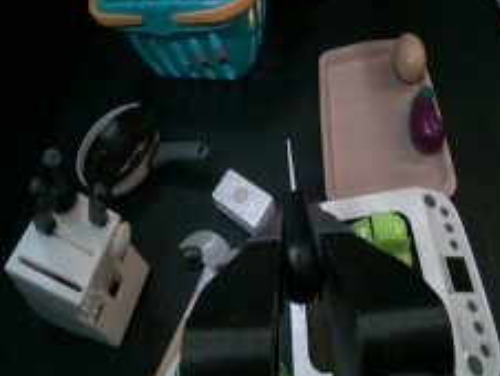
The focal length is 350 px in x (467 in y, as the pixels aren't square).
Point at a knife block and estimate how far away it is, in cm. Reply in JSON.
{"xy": [67, 262], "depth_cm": 29.0}
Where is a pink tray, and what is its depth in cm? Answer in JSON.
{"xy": [355, 151], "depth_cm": 43.9}
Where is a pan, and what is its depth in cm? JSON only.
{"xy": [125, 147], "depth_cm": 44.9}
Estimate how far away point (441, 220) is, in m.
0.351
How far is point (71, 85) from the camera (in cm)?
62.5
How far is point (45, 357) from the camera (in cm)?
38.3
